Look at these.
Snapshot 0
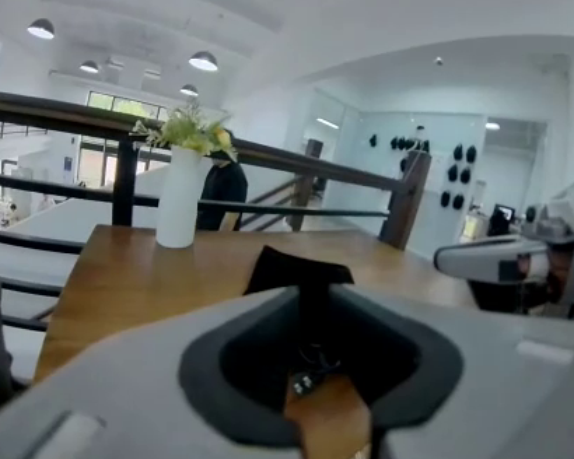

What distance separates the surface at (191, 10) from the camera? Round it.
about 8 ft

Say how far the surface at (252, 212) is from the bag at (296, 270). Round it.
about 1 ft

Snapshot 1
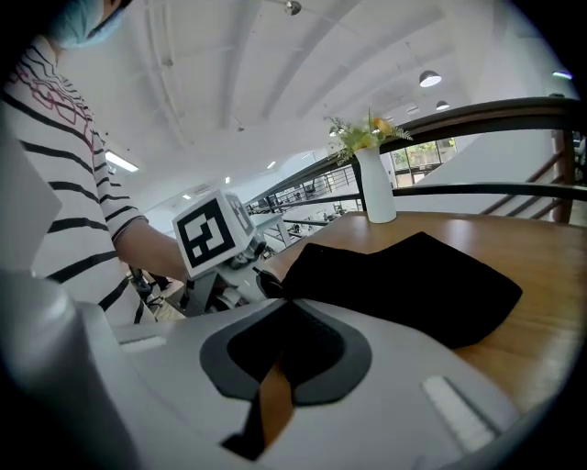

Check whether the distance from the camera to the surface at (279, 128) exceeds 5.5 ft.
yes

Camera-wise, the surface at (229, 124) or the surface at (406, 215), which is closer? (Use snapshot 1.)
the surface at (406, 215)

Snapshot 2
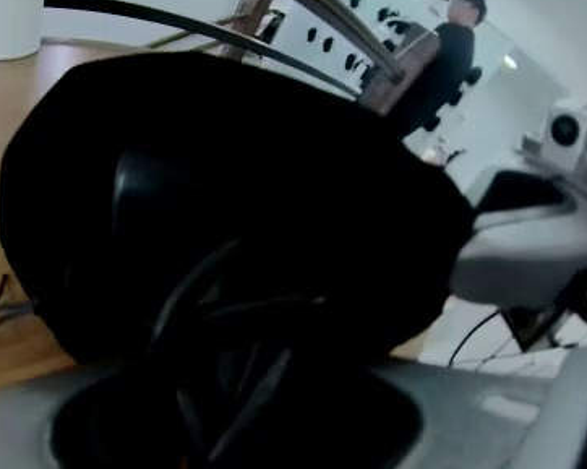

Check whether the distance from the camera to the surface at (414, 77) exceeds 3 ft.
yes

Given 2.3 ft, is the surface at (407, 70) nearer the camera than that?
no

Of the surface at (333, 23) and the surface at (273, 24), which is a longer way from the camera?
the surface at (273, 24)

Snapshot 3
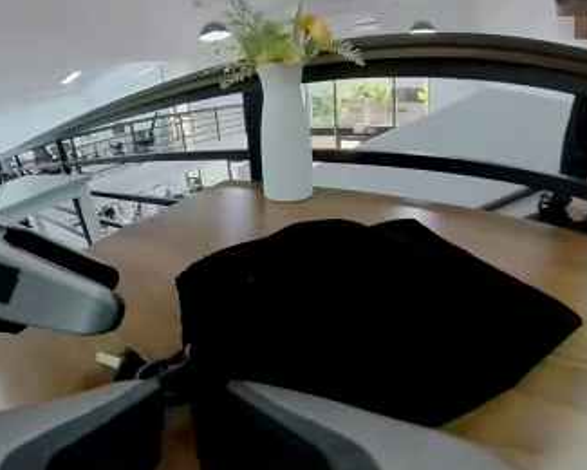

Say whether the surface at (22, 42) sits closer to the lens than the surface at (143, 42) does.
yes

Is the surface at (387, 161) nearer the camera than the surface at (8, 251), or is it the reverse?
the surface at (8, 251)

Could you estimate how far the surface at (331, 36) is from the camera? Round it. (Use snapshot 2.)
about 10 ft

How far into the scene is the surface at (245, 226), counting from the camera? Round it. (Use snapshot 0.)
about 8 ft

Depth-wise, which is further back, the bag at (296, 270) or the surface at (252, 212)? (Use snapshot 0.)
the surface at (252, 212)

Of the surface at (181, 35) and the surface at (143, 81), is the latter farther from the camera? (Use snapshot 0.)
yes

